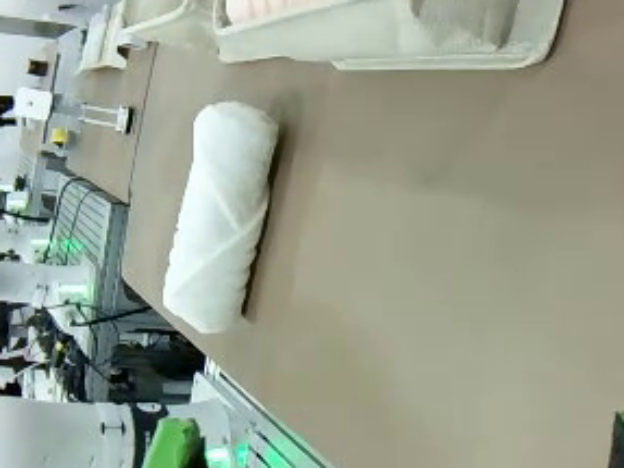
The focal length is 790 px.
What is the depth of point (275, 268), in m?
0.720
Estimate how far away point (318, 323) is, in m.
0.642
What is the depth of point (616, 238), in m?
0.399
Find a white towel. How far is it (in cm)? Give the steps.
Location: (222, 214)
Endpoints: (199, 331), (243, 104)
Apparent size = sqrt((243 - 199)^2 + (331 - 104)^2) = 231 px
Actual size ≈ 22.0 cm
Depth = focal length * actual size / apparent size = 790 * 22.0 / 231 = 75.2 cm
